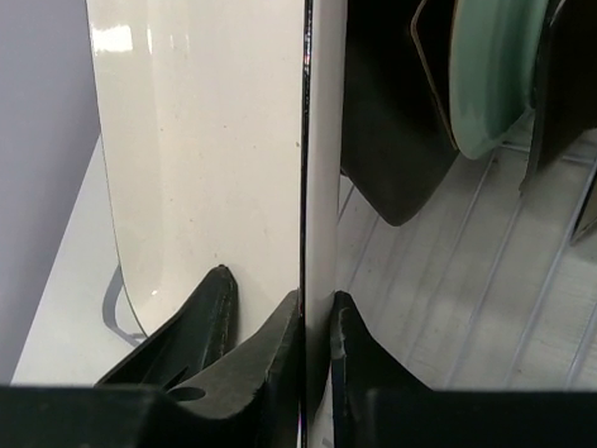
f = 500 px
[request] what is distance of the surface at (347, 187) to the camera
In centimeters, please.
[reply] 38.4 centimeters from the camera.
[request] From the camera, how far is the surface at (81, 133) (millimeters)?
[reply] Approximately 679 millimeters.
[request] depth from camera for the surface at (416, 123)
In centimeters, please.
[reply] Approximately 23.2 centimeters.
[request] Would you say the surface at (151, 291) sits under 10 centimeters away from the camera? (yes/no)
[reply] No.
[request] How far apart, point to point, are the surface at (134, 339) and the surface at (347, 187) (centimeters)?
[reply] Looks like 27.3 centimeters.
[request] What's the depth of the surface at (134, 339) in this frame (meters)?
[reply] Depth: 0.502 meters.
